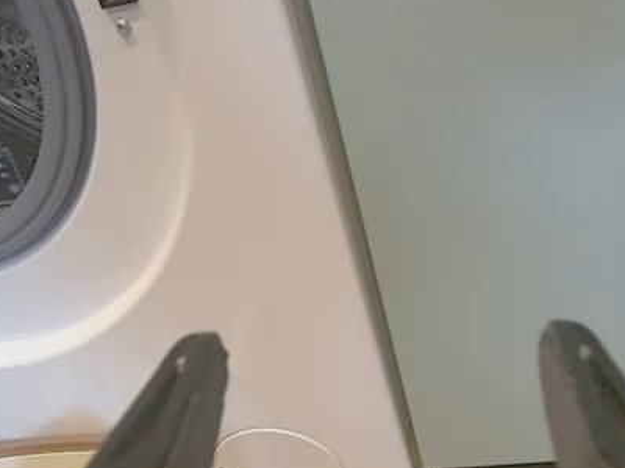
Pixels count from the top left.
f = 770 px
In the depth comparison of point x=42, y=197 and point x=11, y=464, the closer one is point x=42, y=197.
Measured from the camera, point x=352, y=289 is 50.1cm away.
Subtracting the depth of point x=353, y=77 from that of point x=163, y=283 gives 10.5cm.
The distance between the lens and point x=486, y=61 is 40.3cm.
